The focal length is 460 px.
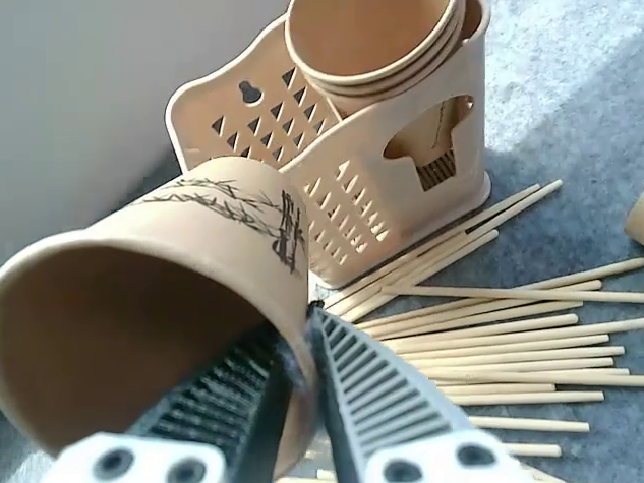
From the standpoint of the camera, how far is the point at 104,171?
42.1 cm

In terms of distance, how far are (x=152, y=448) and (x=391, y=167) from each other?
0.188 meters

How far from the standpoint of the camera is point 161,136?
1.426 feet

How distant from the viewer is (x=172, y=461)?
0.240ft

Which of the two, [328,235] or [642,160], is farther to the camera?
[642,160]

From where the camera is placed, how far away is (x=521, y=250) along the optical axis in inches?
11.87

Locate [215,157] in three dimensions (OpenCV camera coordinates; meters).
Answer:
(-0.060, -0.047, 0.258)

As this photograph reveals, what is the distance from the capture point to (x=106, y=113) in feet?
1.269

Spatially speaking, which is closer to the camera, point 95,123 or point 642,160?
point 642,160

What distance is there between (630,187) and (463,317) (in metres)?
0.133

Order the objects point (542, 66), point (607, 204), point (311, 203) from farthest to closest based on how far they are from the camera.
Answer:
point (542, 66) → point (607, 204) → point (311, 203)

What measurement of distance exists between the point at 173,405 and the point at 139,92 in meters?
0.365

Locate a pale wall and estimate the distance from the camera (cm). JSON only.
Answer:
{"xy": [90, 89], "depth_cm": 36.6}

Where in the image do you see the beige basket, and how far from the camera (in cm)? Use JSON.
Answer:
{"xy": [333, 192], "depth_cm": 23.2}

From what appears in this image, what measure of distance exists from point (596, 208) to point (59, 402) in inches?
12.04

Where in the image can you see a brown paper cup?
(151,304)

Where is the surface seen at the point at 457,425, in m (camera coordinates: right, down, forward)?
(0.025, 0.034, 0.086)

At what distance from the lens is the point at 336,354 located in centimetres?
11.0

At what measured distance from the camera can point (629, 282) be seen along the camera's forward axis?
0.275m

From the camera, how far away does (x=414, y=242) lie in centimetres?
32.6
